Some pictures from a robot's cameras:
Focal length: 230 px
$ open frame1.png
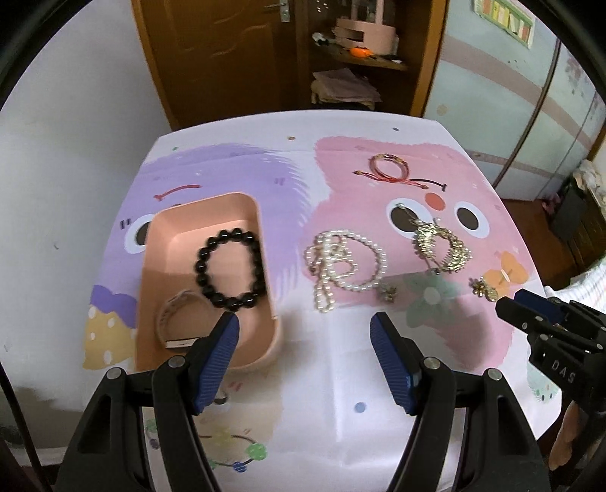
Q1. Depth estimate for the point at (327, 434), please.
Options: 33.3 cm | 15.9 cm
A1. 15.9 cm

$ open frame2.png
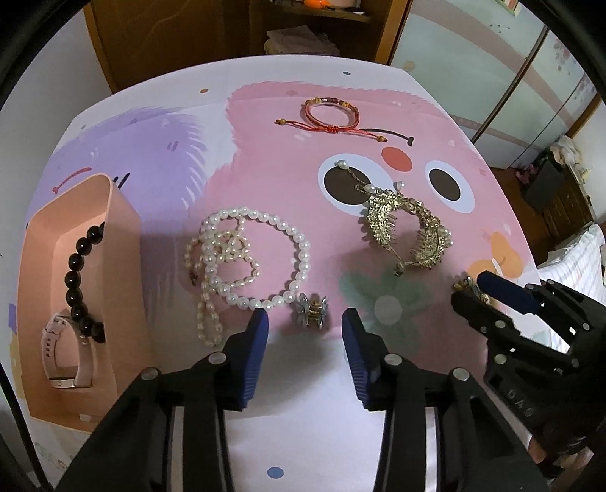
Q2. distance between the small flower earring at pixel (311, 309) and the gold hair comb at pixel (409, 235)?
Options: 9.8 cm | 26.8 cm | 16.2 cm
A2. 9.8 cm

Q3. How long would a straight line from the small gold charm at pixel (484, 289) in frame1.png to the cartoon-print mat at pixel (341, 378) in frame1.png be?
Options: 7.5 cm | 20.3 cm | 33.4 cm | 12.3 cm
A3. 20.3 cm

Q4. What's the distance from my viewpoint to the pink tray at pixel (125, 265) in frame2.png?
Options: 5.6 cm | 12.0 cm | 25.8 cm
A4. 12.0 cm

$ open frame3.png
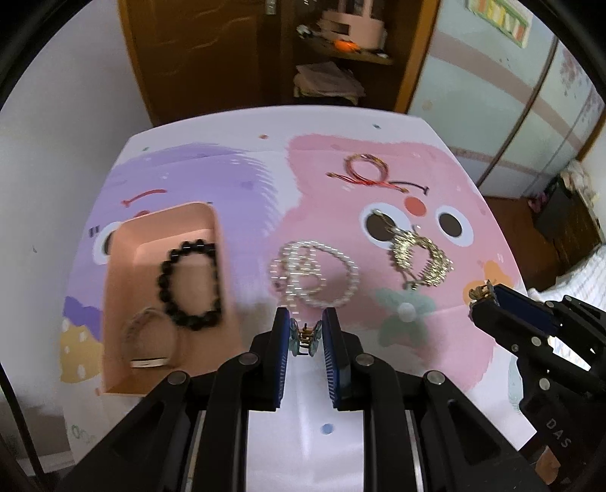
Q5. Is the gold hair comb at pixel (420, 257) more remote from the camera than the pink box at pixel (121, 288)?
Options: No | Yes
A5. Yes

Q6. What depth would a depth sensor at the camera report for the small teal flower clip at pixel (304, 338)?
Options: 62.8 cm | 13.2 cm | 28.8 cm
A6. 13.2 cm

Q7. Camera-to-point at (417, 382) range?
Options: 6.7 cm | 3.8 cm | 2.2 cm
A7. 6.7 cm

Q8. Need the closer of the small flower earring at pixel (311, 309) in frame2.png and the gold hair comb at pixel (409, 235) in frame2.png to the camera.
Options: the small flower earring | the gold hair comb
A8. the small flower earring

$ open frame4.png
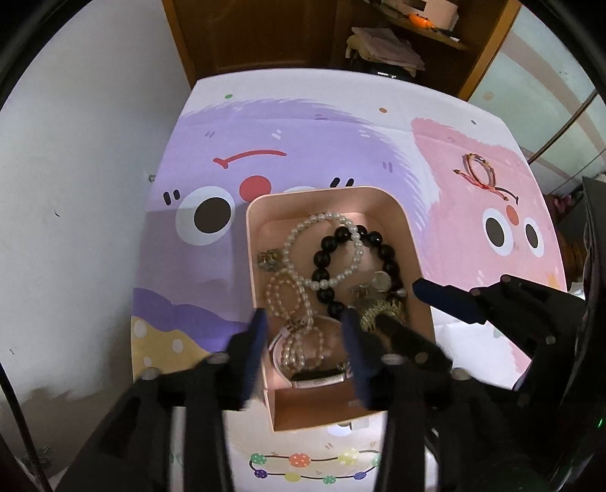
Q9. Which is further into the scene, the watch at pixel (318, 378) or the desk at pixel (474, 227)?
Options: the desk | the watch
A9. the desk

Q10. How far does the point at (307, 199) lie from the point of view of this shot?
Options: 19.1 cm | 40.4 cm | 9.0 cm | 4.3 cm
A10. 19.1 cm

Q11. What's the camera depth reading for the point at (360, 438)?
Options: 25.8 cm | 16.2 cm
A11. 16.2 cm

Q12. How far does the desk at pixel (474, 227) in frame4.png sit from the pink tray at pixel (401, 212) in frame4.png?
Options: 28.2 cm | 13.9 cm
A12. 13.9 cm

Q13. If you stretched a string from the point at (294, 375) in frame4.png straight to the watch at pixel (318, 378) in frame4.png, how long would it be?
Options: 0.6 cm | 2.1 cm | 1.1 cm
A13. 2.1 cm

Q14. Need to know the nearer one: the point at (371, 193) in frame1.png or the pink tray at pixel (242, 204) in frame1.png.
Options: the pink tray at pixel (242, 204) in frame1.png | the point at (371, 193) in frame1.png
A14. the pink tray at pixel (242, 204) in frame1.png

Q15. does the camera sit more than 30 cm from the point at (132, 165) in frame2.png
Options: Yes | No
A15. No

